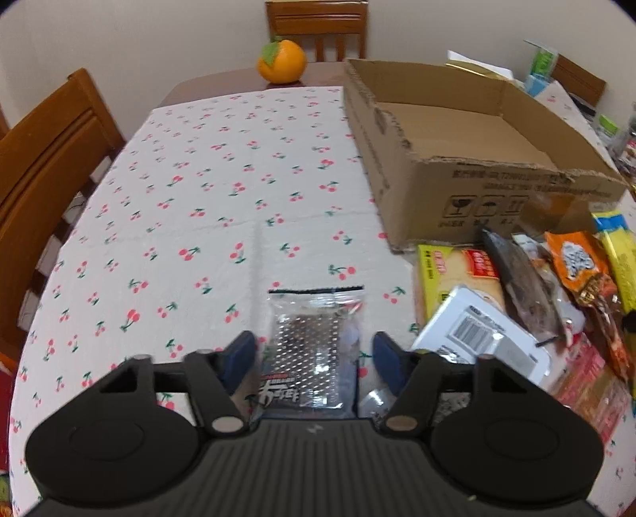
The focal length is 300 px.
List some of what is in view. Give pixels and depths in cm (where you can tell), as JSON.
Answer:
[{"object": "box", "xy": [497, 187], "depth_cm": 15.3}, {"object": "cherry-print tablecloth", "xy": [207, 223], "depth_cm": 22.4}, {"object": "orange", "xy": [282, 62], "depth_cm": 37.7}, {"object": "wooden chair", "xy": [52, 159]}]

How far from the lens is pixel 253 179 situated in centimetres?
25.5

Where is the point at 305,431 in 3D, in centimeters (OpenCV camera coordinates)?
(-0.2, 3.6, 5.8)

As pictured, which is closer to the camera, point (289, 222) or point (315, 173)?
point (289, 222)

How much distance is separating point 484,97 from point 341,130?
0.764 ft

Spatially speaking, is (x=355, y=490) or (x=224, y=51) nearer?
(x=355, y=490)

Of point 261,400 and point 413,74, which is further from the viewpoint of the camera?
point 413,74

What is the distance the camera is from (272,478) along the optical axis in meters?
0.044

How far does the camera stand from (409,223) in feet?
0.571

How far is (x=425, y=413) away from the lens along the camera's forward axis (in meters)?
0.063

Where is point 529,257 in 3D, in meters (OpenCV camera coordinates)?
(0.151, -0.007, 0.168)

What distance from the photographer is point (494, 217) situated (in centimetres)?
17.4

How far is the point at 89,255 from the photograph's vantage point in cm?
20.8

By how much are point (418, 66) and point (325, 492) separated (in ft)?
1.347

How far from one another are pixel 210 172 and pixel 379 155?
0.163 metres

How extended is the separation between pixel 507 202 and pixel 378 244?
98mm

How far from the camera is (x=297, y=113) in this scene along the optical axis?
33.8 centimetres

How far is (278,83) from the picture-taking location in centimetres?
42.0
